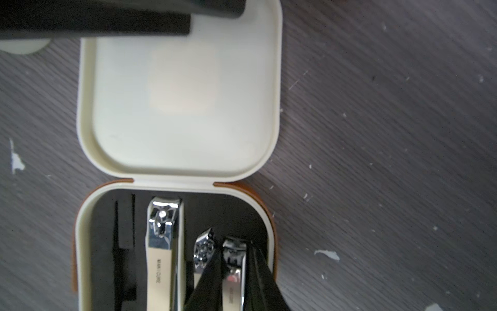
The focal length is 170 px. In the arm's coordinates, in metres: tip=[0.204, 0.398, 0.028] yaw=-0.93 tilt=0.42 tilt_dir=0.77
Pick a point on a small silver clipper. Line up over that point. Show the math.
Small silver clipper: at (233, 245)
Where the gripper would land: (243, 255)
Error right in the image ≈ -0.005 m
Error up in the image ≈ 0.008 m
Image right, in the arm's axes = (cos(yaw), sin(yaw)) = (cos(-0.93), sin(-0.93)) = (0.598, -0.802)
Image up, in the arm's axes = (-sin(yaw), cos(yaw)) = (0.802, 0.598)
Move = error right × image right + error up × image up = -0.005 × (0.598, -0.802) + 0.008 × (0.802, 0.598) = (0.003, 0.009) m
New position = tip + move = (0.204, 0.398) + (0.003, 0.009) = (0.207, 0.407) m
Length of the move = √(0.003² + 0.009²) = 0.009 m
Lined up already (within 0.02 m)? 0.009 < 0.02, so yes
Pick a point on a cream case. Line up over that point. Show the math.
Cream case: at (178, 99)
Where the gripper would land: (243, 255)
Error right in the image ≈ -0.039 m
Error up in the image ≈ 0.080 m
Image right, in the arm's axes = (cos(yaw), sin(yaw)) = (cos(-0.93), sin(-0.93)) = (0.598, -0.802)
Image up, in the arm's axes = (-sin(yaw), cos(yaw)) = (0.802, 0.598)
Move = error right × image right + error up × image up = -0.039 × (0.598, -0.802) + 0.080 × (0.802, 0.598) = (0.041, 0.079) m
New position = tip + move = (0.204, 0.398) + (0.041, 0.079) = (0.245, 0.477) m
Length of the move = √(0.041² + 0.079²) = 0.089 m
Lined up already (within 0.02 m)? 0.089 ≥ 0.02, so no
